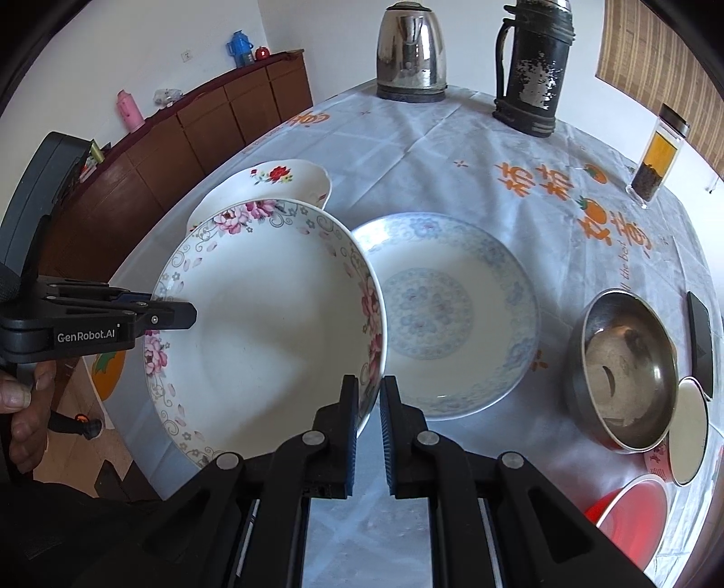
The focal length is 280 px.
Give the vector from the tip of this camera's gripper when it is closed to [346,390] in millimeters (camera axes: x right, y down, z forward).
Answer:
(-9, -5, -22)

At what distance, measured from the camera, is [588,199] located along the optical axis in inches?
11.47

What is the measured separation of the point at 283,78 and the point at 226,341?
244.0 centimetres

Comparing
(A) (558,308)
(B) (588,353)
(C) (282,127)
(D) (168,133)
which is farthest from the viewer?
(D) (168,133)

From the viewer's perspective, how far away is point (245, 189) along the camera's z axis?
0.32m

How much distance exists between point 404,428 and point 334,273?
0.10 metres

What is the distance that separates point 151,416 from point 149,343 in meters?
0.11

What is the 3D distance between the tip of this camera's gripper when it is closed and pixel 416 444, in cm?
5.7

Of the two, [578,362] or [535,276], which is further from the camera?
[535,276]

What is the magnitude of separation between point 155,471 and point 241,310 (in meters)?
0.19

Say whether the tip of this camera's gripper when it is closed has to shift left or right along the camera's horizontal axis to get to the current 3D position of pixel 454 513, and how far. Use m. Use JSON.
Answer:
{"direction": "right", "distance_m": 0.019}

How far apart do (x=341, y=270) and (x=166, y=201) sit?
198.1 cm

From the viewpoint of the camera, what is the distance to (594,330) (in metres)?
0.17

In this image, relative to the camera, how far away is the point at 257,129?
172.4 centimetres

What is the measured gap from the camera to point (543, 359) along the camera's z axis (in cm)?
19.7

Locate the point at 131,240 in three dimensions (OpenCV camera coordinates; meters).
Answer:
(-1.552, -0.471, 1.319)

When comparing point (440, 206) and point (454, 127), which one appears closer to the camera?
point (440, 206)

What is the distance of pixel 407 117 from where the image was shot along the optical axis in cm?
41.7

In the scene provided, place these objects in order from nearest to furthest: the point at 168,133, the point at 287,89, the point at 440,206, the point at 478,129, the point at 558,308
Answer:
1. the point at 558,308
2. the point at 440,206
3. the point at 478,129
4. the point at 168,133
5. the point at 287,89

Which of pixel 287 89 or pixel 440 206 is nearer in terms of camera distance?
pixel 440 206

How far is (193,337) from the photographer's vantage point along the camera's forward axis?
6.71 inches

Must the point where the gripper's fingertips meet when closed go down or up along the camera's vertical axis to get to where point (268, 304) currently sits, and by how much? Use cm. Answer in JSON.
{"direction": "up", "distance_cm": 4.1}

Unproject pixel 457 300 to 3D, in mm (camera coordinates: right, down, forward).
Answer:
(77, -9, 223)

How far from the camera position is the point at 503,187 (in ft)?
0.98

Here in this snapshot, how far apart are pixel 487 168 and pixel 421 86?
30.4 centimetres

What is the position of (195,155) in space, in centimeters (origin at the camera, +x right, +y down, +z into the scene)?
(-116.7, -107.4, 142.3)

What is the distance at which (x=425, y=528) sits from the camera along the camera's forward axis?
147 mm
